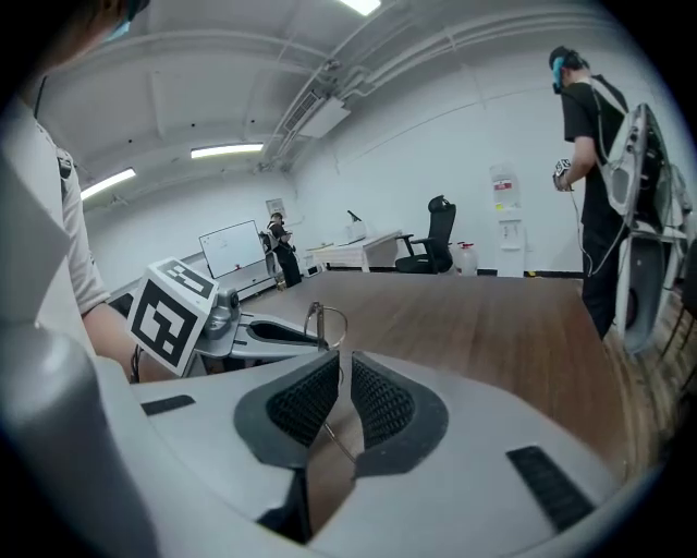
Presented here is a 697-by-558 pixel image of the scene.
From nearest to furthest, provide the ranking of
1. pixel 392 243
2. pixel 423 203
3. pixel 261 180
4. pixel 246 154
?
pixel 423 203 → pixel 392 243 → pixel 246 154 → pixel 261 180

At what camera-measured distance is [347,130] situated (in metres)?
2.438

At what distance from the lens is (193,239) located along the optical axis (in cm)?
290.6

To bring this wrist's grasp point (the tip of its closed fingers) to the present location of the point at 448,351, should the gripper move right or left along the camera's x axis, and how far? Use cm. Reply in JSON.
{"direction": "right", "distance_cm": 20.1}

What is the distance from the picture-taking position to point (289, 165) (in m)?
3.910

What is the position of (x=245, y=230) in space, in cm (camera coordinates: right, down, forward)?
(-217.1, -93.3, 329.2)

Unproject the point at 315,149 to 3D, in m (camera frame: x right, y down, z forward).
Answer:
(-0.635, -2.752, 3.178)

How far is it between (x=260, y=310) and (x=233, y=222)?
147.01 inches

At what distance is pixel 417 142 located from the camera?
1.761 m

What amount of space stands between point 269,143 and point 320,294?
11.237ft

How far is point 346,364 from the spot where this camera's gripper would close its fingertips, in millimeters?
246

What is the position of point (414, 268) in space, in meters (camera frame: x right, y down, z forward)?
(0.730, -0.042, 1.626)

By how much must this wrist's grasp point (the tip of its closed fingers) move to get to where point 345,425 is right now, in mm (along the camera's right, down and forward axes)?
(10, 172, 85)

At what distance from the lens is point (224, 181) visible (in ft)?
10.490

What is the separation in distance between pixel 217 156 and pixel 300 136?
1.858 meters

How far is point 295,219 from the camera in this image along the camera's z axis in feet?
14.074

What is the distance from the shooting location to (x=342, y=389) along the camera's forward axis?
0.257m

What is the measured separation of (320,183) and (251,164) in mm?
1871

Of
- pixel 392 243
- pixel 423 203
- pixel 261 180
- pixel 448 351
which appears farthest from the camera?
pixel 261 180

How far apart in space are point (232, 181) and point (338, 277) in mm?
4270

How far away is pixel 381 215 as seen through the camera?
2622 mm

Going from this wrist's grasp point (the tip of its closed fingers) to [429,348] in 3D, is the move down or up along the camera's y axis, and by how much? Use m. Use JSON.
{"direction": "down", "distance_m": 0.094}

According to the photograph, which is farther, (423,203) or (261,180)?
(261,180)

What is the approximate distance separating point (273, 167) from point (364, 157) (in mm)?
2717

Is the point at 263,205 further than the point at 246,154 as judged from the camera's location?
Yes

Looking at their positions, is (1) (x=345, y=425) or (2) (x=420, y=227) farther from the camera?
(2) (x=420, y=227)

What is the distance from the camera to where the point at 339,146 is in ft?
8.951
